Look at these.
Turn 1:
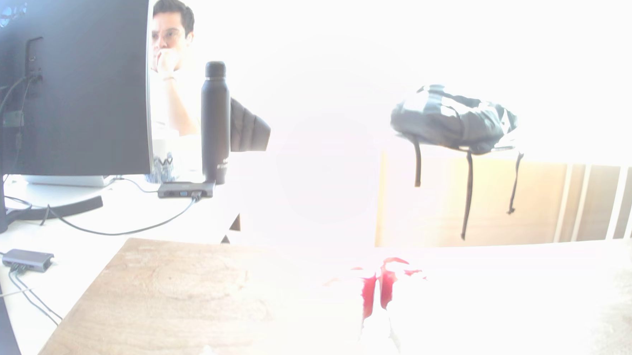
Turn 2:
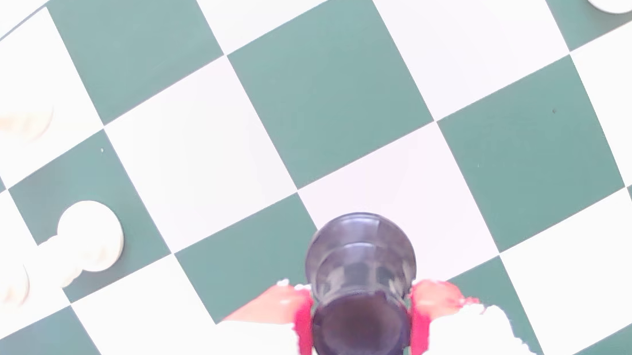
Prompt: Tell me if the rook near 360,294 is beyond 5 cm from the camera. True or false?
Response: true

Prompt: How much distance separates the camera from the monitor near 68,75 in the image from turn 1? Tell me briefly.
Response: Roughly 64.1 cm.

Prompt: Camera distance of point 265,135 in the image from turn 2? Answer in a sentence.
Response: It's 17.4 cm away.

